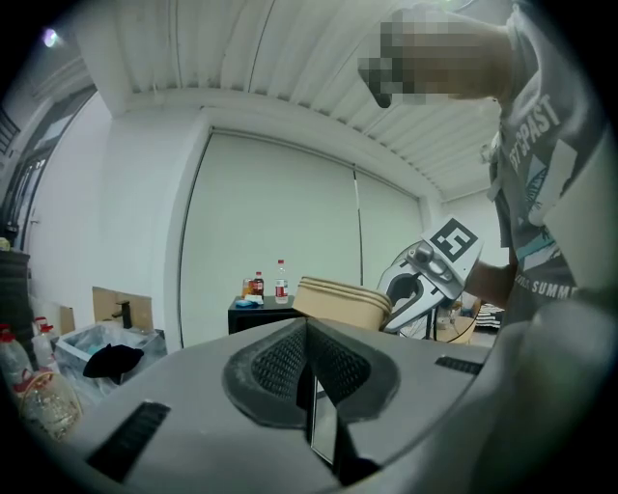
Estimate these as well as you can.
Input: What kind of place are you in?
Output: You are in an indoor room with white walls, a ridged white ceiling and pale panels like blinds at the back.
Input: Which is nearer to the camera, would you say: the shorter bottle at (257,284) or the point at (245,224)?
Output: the shorter bottle at (257,284)
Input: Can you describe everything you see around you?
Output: Dark textured gripper jaws are in the foreground, and beyond them are a tan box-like object and a grey device with a black-and-white square marker. A person in a grey printed T-shirt stands on the right, with their face pixelated. Bottles sit on a black surface near the back, and a plastic-lined bin with a dark item on it and more bottles are on the left.
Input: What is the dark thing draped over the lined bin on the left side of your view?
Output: A bunched black cloth-like item
